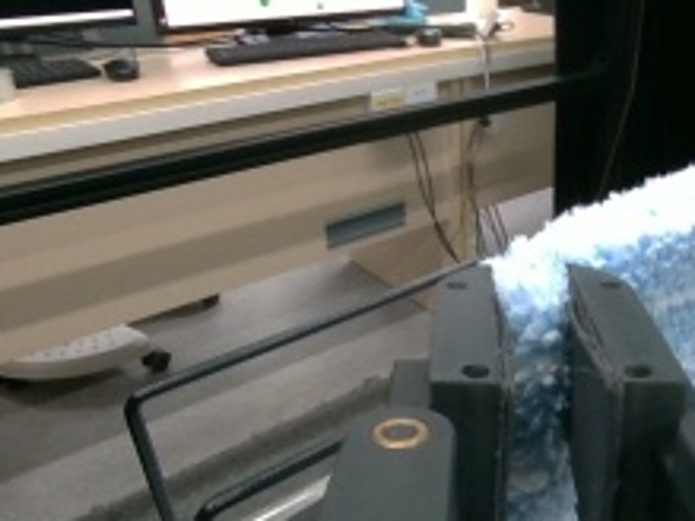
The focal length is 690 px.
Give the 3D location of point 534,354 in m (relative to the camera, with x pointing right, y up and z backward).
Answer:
(0.026, -0.013, -0.092)

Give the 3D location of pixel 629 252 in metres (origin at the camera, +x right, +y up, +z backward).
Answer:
(0.045, 0.001, -0.105)

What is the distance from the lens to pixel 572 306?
93mm

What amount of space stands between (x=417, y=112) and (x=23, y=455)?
3.621 feet

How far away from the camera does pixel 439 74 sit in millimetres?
1524

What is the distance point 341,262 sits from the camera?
7.488ft

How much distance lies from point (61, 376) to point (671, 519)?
1782 millimetres

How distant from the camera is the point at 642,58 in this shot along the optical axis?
1.34 meters

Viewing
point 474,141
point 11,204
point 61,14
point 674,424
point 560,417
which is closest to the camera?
point 674,424

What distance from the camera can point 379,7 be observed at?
1.76 m

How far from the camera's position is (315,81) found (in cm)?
138.2

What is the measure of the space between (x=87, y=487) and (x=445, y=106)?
1022 millimetres

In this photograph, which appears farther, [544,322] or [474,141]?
[474,141]

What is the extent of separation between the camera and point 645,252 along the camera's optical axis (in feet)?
0.35

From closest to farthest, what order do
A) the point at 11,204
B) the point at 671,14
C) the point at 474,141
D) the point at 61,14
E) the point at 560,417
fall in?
the point at 560,417, the point at 11,204, the point at 671,14, the point at 61,14, the point at 474,141

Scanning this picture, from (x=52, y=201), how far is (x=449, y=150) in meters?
0.93

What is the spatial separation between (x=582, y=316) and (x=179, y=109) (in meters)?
1.24

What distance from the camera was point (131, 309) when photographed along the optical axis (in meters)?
1.39

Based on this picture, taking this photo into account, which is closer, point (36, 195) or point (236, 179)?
point (36, 195)

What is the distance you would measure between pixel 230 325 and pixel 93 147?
2.757 ft

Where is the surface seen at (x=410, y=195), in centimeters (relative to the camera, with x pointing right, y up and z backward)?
(15.3, 15.2, -162.4)

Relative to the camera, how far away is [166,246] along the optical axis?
137.8 centimetres

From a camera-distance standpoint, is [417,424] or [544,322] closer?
[417,424]
